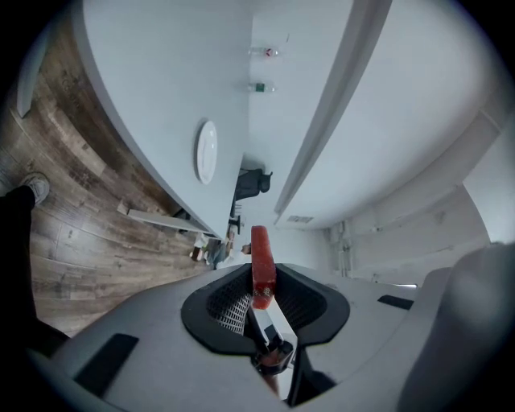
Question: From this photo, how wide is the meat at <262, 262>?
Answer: roughly 1.9 centimetres

